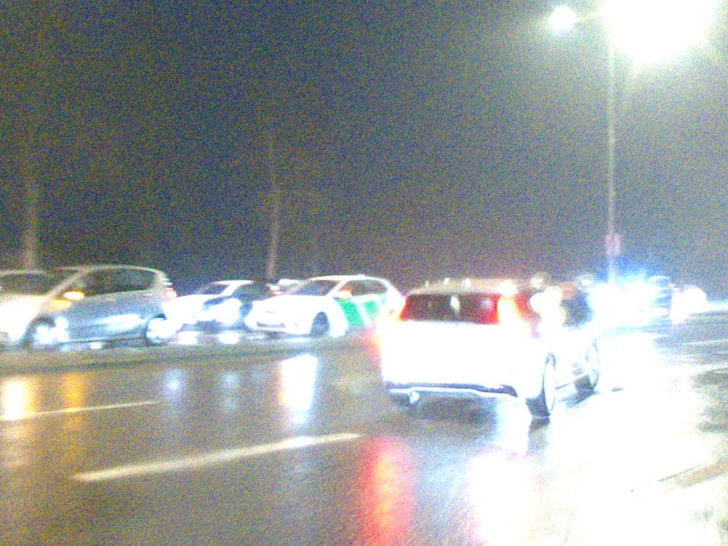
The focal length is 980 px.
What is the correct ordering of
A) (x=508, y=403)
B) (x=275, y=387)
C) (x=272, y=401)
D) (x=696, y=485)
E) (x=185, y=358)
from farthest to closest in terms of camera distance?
(x=185, y=358) > (x=275, y=387) > (x=272, y=401) > (x=508, y=403) > (x=696, y=485)

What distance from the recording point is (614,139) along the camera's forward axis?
2928 cm

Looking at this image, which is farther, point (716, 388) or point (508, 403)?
point (716, 388)

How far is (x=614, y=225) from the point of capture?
29.2m

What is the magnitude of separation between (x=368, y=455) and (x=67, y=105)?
87.9 feet

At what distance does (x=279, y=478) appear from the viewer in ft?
24.2

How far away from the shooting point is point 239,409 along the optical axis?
427 inches

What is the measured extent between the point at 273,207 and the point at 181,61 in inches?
500

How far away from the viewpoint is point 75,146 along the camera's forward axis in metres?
30.9

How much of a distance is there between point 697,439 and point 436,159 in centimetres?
5072

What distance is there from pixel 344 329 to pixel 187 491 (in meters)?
16.2

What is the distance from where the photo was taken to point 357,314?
23.2m

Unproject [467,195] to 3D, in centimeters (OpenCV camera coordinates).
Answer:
(627, -449, 5888)

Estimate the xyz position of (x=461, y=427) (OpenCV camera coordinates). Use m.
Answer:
(0.98, 1.48, 9.75)

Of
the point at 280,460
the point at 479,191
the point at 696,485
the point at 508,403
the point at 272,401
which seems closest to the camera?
the point at 696,485

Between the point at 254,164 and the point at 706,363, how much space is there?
24.4m

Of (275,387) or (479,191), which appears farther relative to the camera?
(479,191)

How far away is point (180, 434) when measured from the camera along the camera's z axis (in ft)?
30.3

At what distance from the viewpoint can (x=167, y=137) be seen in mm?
47827

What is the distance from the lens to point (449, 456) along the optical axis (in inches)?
325

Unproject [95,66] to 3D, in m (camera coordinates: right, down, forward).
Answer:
(-8.86, -6.53, 32.69)

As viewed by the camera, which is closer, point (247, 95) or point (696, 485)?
point (696, 485)

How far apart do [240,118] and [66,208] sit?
8663mm
